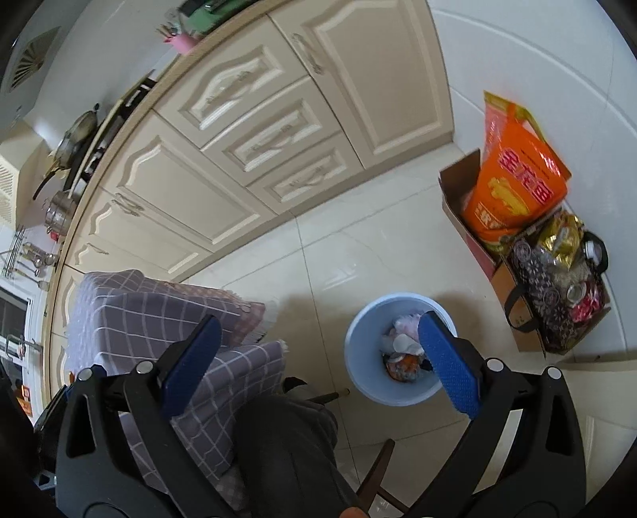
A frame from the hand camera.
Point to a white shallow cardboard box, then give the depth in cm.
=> Not in this picture
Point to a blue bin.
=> (360, 319)
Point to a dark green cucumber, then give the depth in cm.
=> Can't see any dark green cucumber
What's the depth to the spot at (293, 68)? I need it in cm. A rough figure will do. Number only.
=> 53
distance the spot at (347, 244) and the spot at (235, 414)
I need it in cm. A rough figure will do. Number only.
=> 73
